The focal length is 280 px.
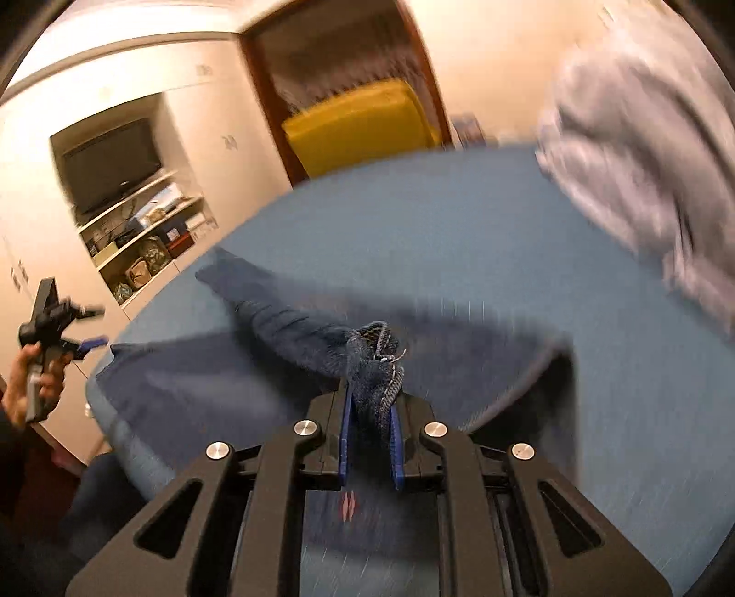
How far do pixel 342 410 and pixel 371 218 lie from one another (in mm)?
666

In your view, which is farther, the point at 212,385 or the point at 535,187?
the point at 535,187

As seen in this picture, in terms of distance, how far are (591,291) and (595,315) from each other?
4.8 cm

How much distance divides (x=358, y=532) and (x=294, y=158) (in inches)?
119.31

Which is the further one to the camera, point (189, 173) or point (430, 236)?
point (189, 173)

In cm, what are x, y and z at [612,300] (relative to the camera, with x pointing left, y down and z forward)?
(-30.3, -0.4, 26.6)

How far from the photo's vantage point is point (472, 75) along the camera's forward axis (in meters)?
1.486

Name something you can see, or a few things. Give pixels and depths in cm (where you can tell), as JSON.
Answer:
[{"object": "TV", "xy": [115, 161]}, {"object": "yellow chair", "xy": [359, 124], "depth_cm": 142.2}, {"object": "bed", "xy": [460, 239], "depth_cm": 48.8}, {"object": "pants", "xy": [375, 368]}]

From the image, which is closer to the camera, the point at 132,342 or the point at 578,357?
the point at 578,357

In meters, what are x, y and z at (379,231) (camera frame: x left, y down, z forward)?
(-0.015, -0.159, 0.617)

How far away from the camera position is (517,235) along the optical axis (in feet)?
1.470

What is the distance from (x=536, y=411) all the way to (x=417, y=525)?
0.452ft

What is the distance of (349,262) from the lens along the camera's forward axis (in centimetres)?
53.8

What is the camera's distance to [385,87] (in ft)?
4.096

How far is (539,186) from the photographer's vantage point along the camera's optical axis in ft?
1.994

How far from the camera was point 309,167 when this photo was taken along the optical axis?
5.692 ft

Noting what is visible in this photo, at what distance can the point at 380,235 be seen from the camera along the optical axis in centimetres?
59.5

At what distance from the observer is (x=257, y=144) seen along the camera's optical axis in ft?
7.367
